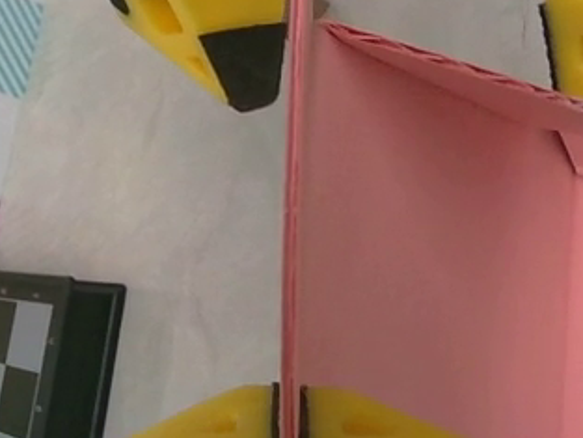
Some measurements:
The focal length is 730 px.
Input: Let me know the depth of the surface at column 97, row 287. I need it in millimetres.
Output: I'd estimate 466 millimetres.
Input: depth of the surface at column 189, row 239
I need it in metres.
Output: It's about 0.448 metres away.
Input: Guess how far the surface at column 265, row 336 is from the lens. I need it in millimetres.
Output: That's 395 millimetres.
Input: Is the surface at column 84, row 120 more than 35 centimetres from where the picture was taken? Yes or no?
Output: yes
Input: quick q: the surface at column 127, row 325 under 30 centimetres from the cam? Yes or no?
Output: no
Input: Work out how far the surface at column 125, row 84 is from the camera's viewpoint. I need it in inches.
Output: About 20.6 inches from the camera.
